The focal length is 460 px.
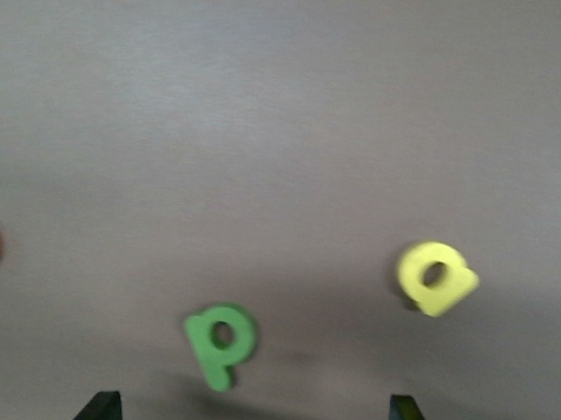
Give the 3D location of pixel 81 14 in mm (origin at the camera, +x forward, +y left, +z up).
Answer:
(186, 79, 77)

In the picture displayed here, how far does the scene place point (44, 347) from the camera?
0.19 meters

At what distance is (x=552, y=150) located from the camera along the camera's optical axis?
17.5cm

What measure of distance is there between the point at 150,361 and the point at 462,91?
6.54 inches

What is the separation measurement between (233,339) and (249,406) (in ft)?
0.10

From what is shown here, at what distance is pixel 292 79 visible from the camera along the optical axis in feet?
0.59

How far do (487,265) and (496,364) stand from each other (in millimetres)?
41

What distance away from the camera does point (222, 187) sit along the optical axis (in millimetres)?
184

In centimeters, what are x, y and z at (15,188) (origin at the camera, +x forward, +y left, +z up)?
(18.9, 10.9, 0.9)

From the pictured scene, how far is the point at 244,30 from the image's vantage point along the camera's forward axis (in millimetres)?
182

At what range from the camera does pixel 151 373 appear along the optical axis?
0.614ft

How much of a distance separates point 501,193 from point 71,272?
0.579 feet

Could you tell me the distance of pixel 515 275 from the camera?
177 millimetres

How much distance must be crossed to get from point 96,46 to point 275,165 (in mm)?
86

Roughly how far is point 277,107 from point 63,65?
88mm

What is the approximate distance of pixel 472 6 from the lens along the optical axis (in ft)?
0.58

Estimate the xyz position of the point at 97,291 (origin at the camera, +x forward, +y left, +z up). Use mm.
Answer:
(188, 76, -34)

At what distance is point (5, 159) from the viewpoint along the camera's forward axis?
18.9cm
